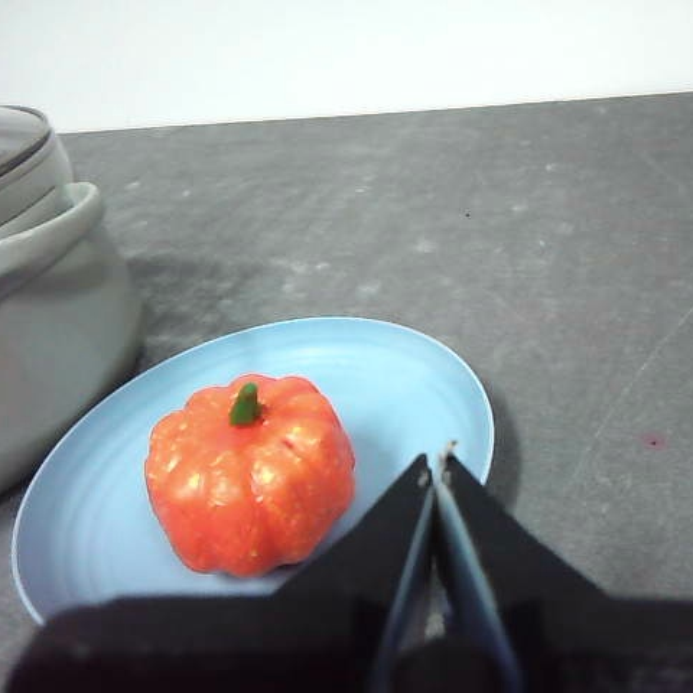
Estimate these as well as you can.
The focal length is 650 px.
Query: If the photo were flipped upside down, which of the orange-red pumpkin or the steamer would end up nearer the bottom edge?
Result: the steamer
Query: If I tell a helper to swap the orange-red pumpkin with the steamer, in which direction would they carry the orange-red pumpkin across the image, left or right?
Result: left
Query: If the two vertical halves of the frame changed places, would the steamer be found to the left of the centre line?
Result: no
